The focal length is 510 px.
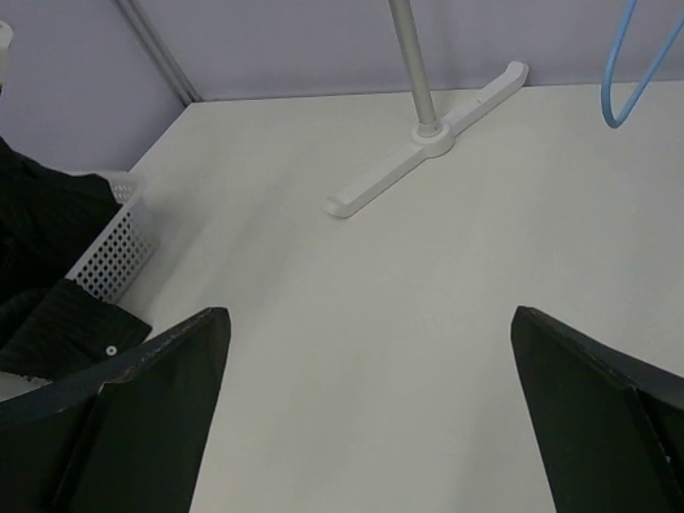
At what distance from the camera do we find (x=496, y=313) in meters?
0.512

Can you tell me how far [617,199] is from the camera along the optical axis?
21.67 inches

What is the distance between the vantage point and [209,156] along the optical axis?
914 millimetres

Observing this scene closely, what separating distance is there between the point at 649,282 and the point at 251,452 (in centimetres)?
42.5

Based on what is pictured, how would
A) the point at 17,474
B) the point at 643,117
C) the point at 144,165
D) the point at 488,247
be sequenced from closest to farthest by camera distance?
the point at 17,474 < the point at 488,247 < the point at 643,117 < the point at 144,165

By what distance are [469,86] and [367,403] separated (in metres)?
0.553

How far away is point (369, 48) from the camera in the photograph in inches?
32.73

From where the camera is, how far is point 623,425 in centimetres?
8.2

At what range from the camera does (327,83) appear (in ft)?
3.042

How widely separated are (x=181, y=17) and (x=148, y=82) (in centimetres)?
16.0

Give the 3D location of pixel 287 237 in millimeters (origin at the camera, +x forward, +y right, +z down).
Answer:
(700, -73, -27)

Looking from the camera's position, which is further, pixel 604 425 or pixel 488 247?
pixel 488 247

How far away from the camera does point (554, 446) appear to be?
0.379 feet

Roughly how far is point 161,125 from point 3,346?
2.019 feet

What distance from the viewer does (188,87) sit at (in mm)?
1084

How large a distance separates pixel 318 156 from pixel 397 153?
0.497ft

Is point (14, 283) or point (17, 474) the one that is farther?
point (14, 283)

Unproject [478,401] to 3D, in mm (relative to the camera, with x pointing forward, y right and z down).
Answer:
(460, 125, 133)

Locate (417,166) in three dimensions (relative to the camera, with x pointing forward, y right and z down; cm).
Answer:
(70.3, 10.5, -12.5)

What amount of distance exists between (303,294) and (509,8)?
19.00 inches

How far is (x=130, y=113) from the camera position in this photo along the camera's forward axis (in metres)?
1.013

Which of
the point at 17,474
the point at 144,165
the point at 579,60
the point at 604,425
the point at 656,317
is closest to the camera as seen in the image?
the point at 17,474

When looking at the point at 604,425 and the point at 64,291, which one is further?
the point at 64,291
